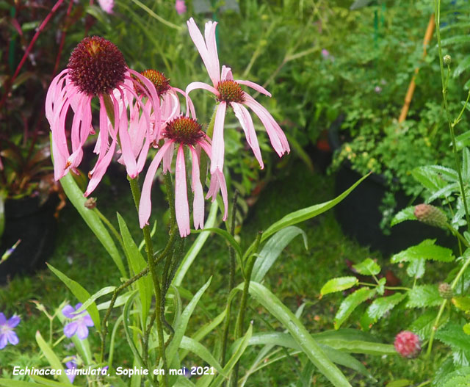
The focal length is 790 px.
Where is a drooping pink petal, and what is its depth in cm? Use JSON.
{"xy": [181, 194], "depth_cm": 44.6}
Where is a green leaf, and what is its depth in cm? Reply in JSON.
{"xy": [137, 268], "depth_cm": 54.2}
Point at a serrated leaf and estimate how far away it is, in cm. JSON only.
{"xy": [424, 252], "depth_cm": 62.9}
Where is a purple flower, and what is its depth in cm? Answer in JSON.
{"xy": [77, 322], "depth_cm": 64.6}
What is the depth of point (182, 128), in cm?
46.0
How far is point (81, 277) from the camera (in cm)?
93.8
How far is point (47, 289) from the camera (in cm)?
91.4
